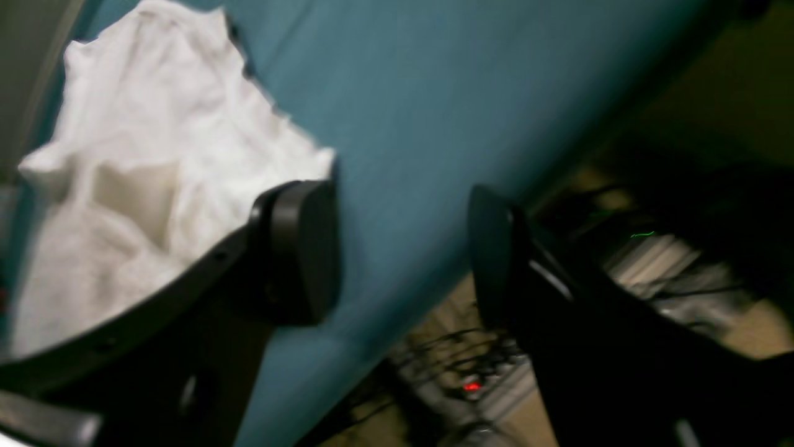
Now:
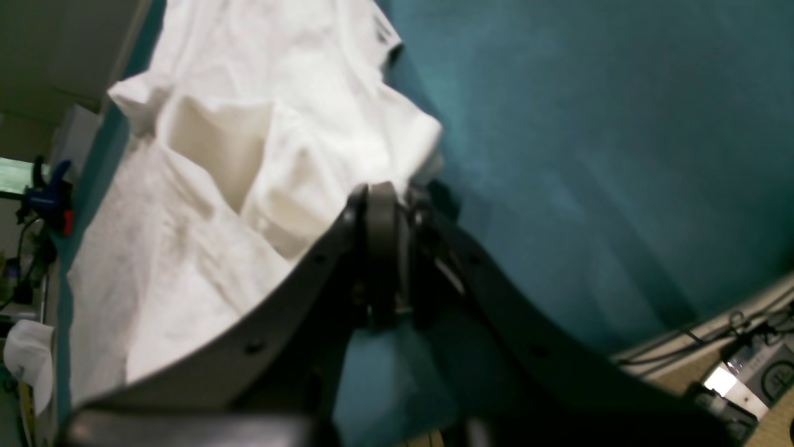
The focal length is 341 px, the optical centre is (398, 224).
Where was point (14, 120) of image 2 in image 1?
out of view
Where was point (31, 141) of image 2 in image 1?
out of view
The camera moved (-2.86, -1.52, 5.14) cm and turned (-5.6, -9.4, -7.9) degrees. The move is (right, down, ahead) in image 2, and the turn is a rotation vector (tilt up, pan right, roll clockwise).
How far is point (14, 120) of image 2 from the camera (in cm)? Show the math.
Same point in image 1: out of view, so can't triangulate
Depth ≈ 65.7 cm
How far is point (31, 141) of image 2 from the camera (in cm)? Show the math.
Same point in image 1: out of view, so can't triangulate
Depth ≈ 70.6 cm
